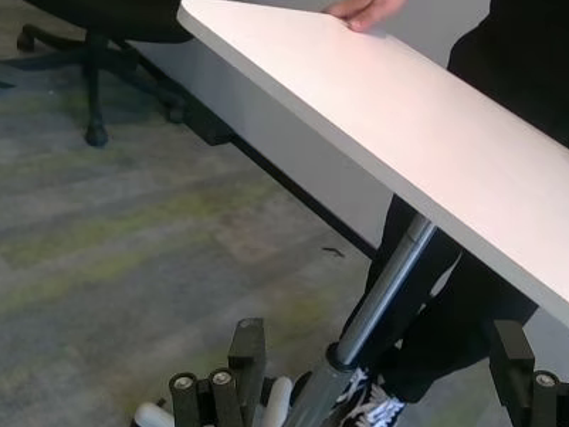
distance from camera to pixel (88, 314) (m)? Approximately 1.234m.
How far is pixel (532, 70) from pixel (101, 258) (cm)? Estimated: 103.5cm.
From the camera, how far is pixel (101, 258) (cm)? 136.6cm from the camera.
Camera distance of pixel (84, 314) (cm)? Depth: 123.0cm.
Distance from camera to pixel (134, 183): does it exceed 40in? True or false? True
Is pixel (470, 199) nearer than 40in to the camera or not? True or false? True
